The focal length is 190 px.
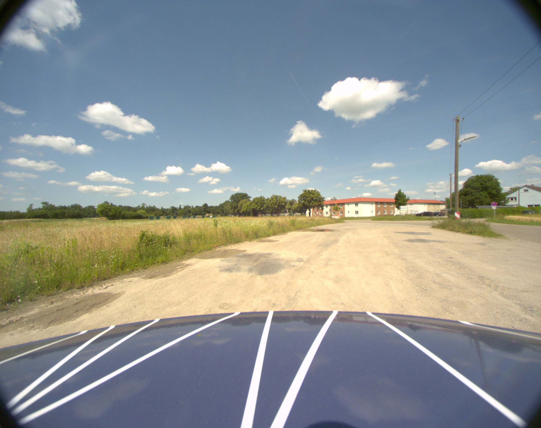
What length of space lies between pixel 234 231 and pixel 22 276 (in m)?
8.72

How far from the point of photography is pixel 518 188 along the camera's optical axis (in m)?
69.8

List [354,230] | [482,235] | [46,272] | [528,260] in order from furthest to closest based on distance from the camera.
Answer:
[354,230] → [482,235] → [528,260] → [46,272]

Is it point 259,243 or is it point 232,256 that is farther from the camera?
point 259,243

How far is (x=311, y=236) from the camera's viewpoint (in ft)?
46.2

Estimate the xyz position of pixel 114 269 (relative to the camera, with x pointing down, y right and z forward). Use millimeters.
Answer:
(1555, -4550, 5509)

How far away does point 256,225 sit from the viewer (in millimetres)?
15915

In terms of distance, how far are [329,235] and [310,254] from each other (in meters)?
7.31

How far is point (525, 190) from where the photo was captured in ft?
237

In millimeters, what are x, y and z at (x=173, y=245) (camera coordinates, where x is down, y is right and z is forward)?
(1192, -4010, 7800)

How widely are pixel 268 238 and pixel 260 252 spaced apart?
4.88m

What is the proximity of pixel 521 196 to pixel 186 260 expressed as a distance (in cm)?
11308

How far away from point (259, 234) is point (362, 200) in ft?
205

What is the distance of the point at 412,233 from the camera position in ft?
43.6

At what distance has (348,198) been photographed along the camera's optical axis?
76.0 metres

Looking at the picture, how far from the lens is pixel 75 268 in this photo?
499 cm

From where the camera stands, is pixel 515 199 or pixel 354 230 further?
pixel 515 199

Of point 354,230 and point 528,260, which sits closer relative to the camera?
point 528,260

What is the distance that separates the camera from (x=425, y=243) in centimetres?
942

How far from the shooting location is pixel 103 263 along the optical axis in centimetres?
565

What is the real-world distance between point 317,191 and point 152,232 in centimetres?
5594

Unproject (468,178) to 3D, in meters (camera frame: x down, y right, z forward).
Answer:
(-15.26, 80.94, 77.93)

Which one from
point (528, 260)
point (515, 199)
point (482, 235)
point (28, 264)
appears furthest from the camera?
point (515, 199)
